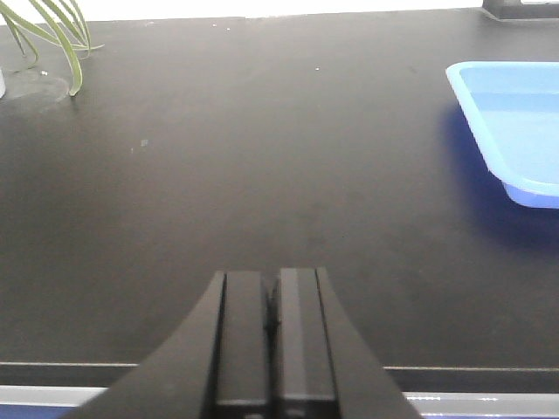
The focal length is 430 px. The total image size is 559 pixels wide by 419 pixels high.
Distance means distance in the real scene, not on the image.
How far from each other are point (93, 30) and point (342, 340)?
85.3 cm

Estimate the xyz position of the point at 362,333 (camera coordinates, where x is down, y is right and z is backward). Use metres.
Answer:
(0.083, 0.054, -0.255)

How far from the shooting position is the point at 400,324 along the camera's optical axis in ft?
0.848

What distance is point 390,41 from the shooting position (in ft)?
2.206

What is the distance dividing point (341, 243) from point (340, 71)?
0.338 metres

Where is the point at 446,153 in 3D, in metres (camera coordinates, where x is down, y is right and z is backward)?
(-0.036, 0.164, -0.405)

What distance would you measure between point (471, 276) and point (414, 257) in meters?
0.036

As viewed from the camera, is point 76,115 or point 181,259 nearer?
point 181,259

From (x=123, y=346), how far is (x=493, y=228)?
0.267m

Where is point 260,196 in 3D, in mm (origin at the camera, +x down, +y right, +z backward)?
(5, -9, -365)

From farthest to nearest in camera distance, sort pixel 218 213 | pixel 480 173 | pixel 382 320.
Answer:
pixel 480 173 > pixel 218 213 > pixel 382 320

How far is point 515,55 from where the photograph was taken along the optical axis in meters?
0.600

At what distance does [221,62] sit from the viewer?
63.6 cm

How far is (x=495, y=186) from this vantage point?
0.360 metres

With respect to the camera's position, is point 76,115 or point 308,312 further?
point 76,115

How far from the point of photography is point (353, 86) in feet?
1.772

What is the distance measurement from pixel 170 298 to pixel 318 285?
201 mm

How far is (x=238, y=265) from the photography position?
30.3 cm

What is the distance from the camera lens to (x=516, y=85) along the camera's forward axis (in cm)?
48.6

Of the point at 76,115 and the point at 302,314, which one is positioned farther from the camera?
the point at 76,115

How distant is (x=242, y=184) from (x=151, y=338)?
16.1 centimetres

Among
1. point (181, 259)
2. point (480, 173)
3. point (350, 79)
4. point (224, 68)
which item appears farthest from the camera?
point (224, 68)

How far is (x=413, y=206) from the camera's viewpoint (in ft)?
1.131
